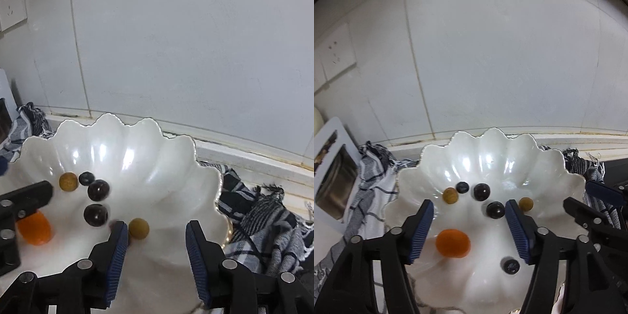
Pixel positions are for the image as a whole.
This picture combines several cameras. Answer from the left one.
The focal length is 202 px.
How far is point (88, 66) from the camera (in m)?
0.254
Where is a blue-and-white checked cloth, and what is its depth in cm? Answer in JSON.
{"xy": [261, 224], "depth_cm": 19.5}
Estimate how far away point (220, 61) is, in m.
0.193
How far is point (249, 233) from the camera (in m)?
0.197
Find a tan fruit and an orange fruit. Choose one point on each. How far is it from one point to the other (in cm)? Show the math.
Tan fruit: at (139, 228), depth ≈ 20.6 cm
Orange fruit: at (36, 230), depth ≈ 18.7 cm
Gap across the image ≈ 11.4 cm
Depth gap = 20.6 - 18.7 = 1.9 cm
Distance = sqrt(gap across the image^2 + depth gap^2) = sqrt(11.4^2 + 1.9^2) = 11.6 cm
